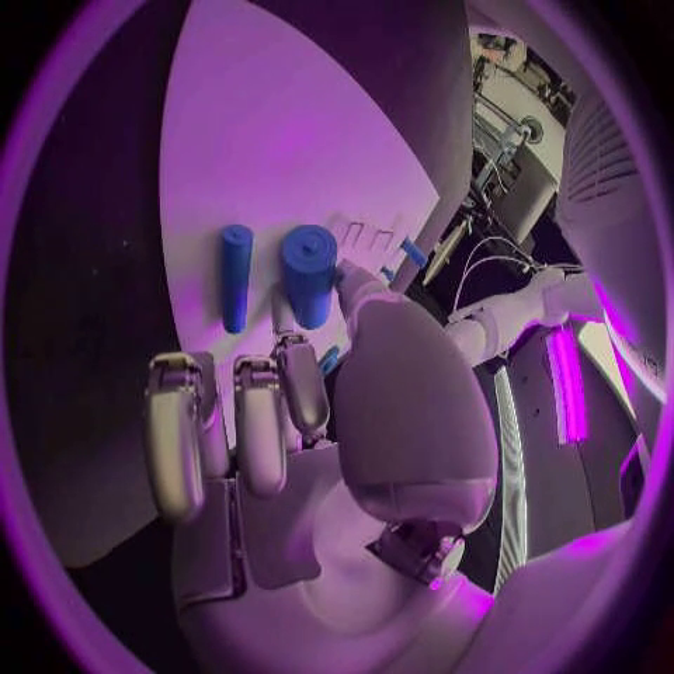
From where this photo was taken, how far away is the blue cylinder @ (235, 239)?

71 millimetres

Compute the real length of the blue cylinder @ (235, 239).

48 millimetres

